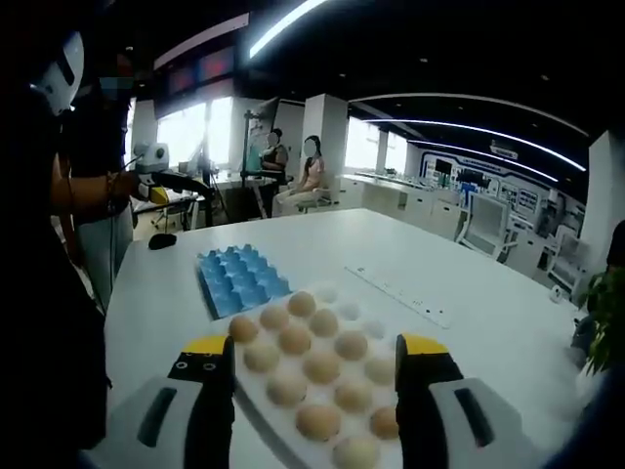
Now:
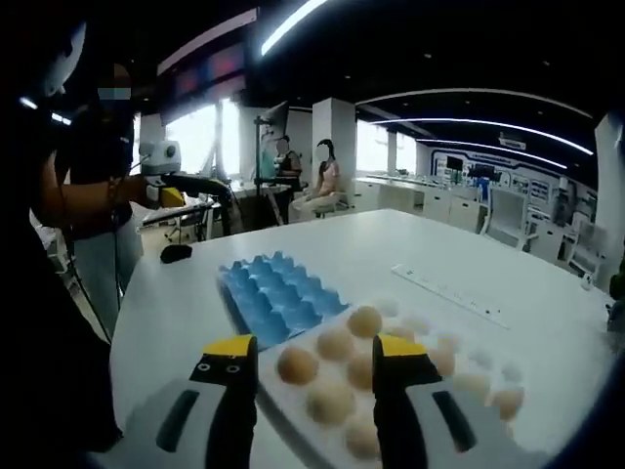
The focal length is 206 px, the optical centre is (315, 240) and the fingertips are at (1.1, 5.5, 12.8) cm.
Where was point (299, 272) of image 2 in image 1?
[261, 262]
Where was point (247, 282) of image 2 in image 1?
[218, 268]
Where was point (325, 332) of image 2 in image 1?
[268, 309]
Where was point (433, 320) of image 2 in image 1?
[365, 311]
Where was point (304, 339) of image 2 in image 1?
[252, 313]
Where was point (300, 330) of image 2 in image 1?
[251, 306]
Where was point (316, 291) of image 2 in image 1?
[272, 278]
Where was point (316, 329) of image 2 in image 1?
[263, 306]
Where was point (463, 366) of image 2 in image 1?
[377, 353]
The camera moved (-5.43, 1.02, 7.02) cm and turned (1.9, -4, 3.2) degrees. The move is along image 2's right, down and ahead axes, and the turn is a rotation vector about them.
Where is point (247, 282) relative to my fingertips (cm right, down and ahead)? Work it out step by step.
Same point in image 1: (218, 268)
Lens distortion: too large to triangulate
Depth ~ 32.4 cm
Right of the camera ~ -11.2 cm
Down from the camera ~ 7.1 cm
From the fingertips = (right, down, depth) - fingertips = (-11.2, 7.1, 32.4) - (1.1, 5.5, 12.8) = (-12.3, 1.6, 19.6) cm
Is that point where the fingertips would close? no
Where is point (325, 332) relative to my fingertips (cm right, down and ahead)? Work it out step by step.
Same point in image 1: (268, 309)
Lens distortion: too large to triangulate
Depth ~ 21.7 cm
Right of the camera ~ 1.2 cm
Down from the camera ~ 10.5 cm
From the fingertips = (right, down, depth) - fingertips = (1.2, 10.5, 21.7) - (1.1, 5.5, 12.8) = (0.1, 5.0, 8.9) cm
Is that point where the fingertips would close? no
